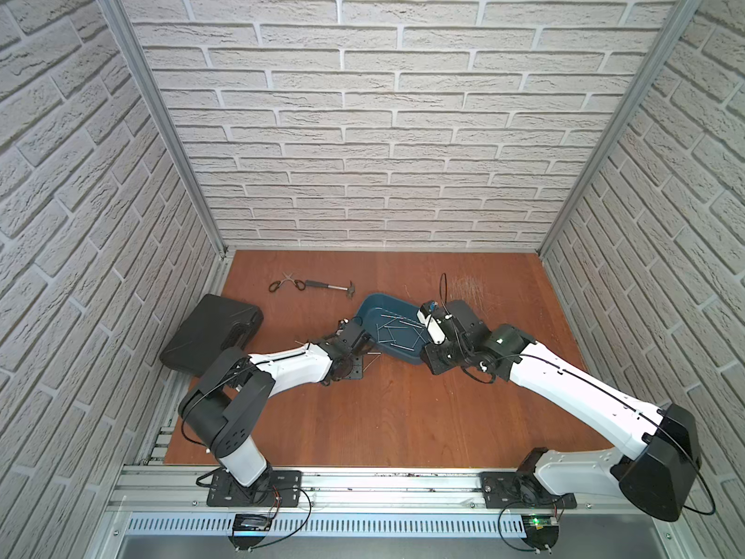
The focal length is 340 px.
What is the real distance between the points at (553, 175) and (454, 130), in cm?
35.9
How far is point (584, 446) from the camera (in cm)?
82.2
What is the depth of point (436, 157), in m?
0.997
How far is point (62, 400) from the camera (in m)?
0.616
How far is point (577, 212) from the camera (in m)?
1.086
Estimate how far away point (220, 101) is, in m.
0.873
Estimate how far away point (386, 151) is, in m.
0.979
